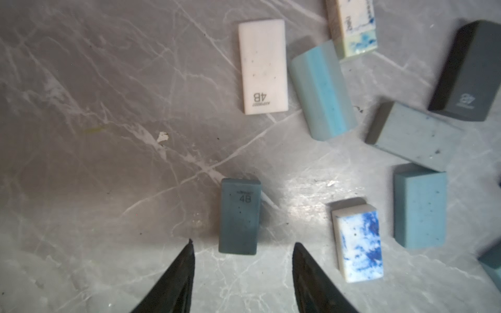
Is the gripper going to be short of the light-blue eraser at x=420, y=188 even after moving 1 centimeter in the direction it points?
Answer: Yes.
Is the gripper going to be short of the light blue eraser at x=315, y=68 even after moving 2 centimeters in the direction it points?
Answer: Yes.
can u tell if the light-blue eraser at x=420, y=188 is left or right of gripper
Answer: Right.
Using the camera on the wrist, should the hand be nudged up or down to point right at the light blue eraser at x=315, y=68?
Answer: Up.
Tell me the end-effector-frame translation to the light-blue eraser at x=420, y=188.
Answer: Right: 10.3 centimeters, up: 2.4 centimeters, forward: 2.1 centimeters.
